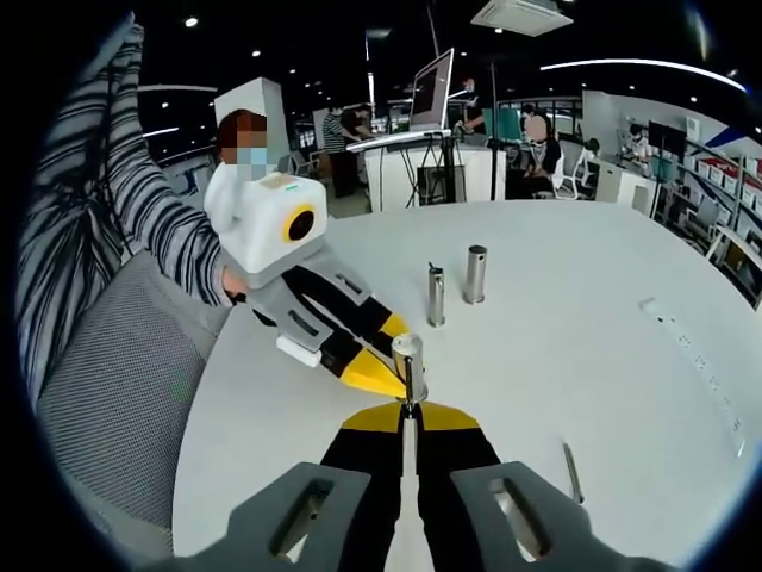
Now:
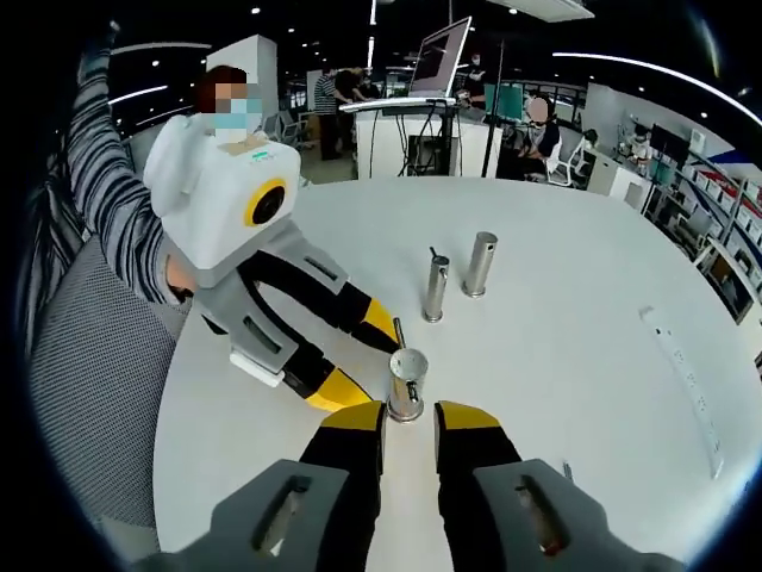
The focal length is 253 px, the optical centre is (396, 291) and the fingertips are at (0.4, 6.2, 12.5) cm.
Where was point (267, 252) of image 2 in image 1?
[304, 267]
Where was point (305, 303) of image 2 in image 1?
[336, 313]
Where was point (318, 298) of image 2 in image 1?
[346, 310]
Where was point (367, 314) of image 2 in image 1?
[385, 324]
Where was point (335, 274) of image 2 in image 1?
[360, 289]
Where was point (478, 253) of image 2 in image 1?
[472, 265]
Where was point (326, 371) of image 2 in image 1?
[356, 349]
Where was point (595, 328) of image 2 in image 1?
[593, 320]
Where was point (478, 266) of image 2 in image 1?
[473, 276]
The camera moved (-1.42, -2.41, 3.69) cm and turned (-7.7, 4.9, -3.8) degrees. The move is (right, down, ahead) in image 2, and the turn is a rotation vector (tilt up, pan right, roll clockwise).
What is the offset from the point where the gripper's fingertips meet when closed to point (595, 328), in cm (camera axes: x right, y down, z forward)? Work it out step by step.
Match in image 1: (593, 320)
Lens distortion: too large to triangulate
Depth by eye ~ 21.3 cm
Right of the camera ~ 22.1 cm
Down from the camera ~ 4.1 cm
From the fingertips = (right, down, depth) - fingertips = (22.1, 4.1, 21.3) - (0.4, 6.2, 12.5) = (21.7, -2.1, 8.8) cm
If I closed now, would that point be between the fingertips? no
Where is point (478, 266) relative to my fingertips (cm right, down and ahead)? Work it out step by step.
Match in image 1: (473, 276)
Lens distortion: small
Corrected for the turn = (473, 276) rotated by (7.7, -4.9, 3.8) degrees = (453, 247)
Disparity in x = 453 - 478 = -25 px
Pixels from centre = 453 - 396 = 57 px
Depth = (focal length * move right - pixels from centre * move ahead) / disparity = (253 * (-1.42) - 57 * 3.69) / (-25) = (-359.26 - 210.33) / (-25) = -569.59 / (-25) = 22.8 cm
Right of the camera ~ 7.7 cm
Down from the camera ~ -2.4 cm
From the fingertips = (right, down, depth) - fingertips = (7.7, -2.4, 22.8) - (0.4, 6.2, 12.5) = (7.3, -8.6, 10.3) cm
If I closed now, would that point be between the fingertips? no
